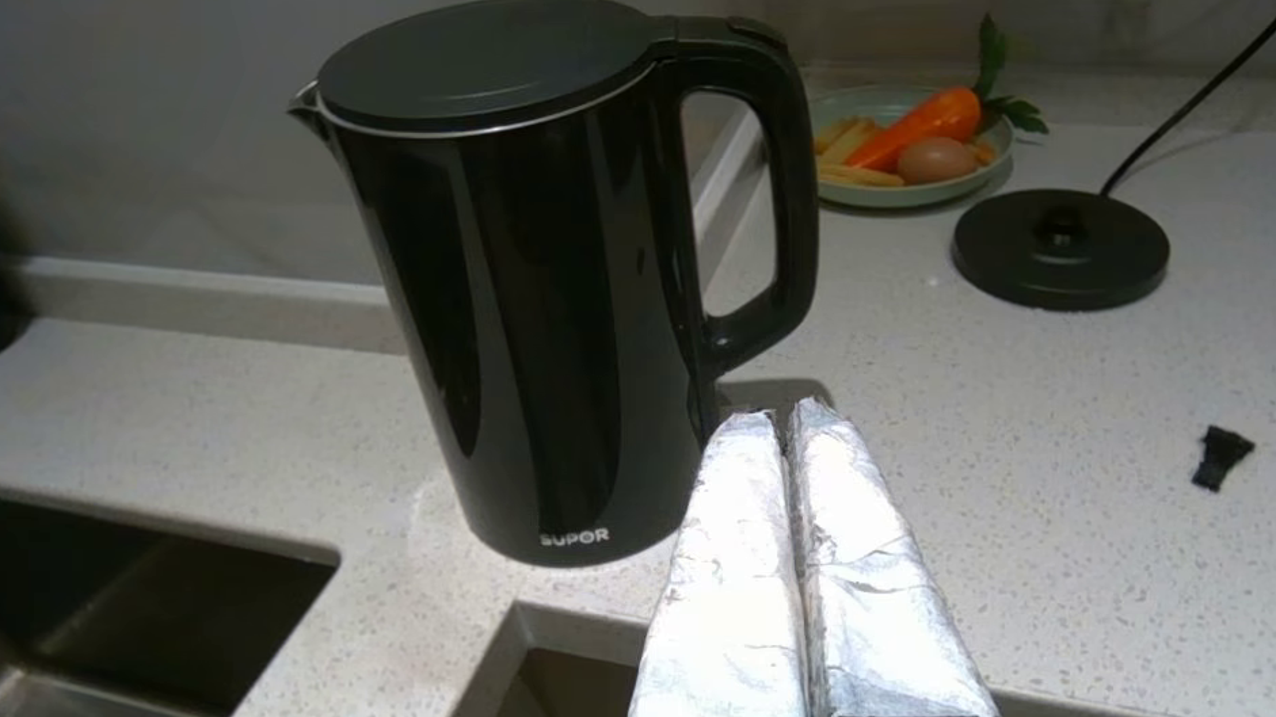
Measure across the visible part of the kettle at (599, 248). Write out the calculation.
Real size: about 18.6 cm
Edges: (405, 333), (811, 158)
Size in the image = sqrt((811 - 405)^2 + (333 - 158)^2) = 442 px
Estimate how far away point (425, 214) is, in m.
0.320
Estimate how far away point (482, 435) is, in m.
0.395
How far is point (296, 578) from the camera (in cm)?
49.1
